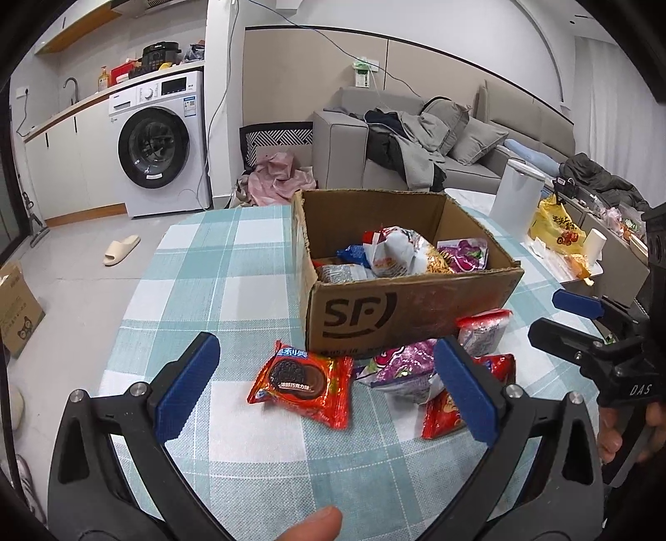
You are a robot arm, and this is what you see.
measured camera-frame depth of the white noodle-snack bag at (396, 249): 25.5 cm.
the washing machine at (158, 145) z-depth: 134.8 cm.
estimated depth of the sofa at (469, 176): 153.8 cm.
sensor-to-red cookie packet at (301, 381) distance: 22.9 cm.
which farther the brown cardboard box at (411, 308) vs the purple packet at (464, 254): The purple packet.
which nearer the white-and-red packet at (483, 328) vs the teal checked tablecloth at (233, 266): The white-and-red packet.
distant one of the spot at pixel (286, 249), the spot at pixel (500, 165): The spot at pixel (500, 165).
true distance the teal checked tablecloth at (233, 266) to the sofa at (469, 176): 173.0 cm.
